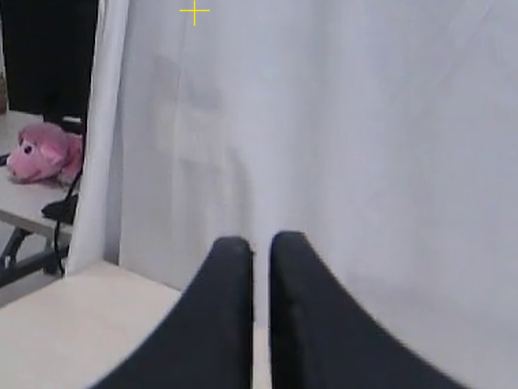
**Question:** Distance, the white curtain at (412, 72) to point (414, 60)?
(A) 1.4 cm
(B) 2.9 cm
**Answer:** A

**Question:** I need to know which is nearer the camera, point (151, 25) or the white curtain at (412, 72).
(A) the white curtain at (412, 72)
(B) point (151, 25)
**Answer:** A

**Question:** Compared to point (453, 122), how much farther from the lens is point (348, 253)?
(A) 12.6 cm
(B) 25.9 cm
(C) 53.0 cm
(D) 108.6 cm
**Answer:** A

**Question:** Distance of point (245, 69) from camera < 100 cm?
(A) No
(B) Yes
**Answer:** B

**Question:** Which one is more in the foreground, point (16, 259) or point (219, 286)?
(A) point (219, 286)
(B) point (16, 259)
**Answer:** A

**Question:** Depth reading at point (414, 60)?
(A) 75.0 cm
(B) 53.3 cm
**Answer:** A

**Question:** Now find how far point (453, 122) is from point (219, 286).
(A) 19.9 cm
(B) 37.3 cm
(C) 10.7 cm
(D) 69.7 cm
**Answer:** D

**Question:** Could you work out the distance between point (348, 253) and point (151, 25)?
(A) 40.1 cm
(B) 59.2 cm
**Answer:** A

